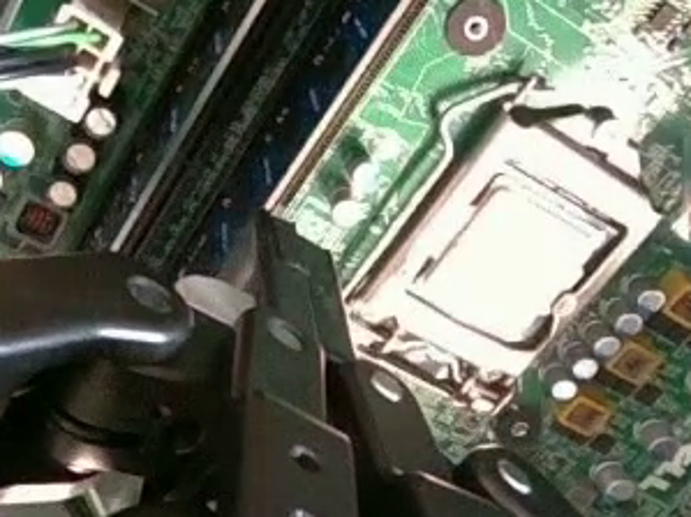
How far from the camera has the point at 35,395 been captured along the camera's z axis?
108 millimetres

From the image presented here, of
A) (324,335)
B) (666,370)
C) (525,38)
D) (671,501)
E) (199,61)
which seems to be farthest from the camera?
(671,501)

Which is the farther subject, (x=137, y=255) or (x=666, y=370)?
(x=666, y=370)

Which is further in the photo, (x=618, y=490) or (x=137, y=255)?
(x=618, y=490)

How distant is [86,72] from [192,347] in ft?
0.219

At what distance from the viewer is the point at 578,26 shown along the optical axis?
19.5 cm

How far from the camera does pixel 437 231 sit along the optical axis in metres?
0.207

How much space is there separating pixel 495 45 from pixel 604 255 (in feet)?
0.181

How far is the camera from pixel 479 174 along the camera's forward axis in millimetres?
203

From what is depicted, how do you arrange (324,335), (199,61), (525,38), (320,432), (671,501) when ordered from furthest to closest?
1. (671,501)
2. (525,38)
3. (199,61)
4. (324,335)
5. (320,432)

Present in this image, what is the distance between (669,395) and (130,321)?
175 mm

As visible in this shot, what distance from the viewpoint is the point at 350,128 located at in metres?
0.198

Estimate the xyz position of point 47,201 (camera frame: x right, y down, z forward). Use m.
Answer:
(-0.062, -0.012, 0.188)

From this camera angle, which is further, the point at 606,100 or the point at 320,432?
the point at 606,100

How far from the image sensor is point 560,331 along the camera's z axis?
224 millimetres

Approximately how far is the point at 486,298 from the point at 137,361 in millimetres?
120

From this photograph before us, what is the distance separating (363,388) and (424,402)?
111 mm

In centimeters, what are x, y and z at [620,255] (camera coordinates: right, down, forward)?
(6.1, 0.0, 21.7)

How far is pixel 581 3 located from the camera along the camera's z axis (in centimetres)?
19.3

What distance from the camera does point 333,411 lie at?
0.124m

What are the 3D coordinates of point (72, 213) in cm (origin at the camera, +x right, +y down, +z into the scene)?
(-5.8, -1.0, 19.0)

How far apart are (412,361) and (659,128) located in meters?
0.074

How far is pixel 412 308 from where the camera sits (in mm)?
216
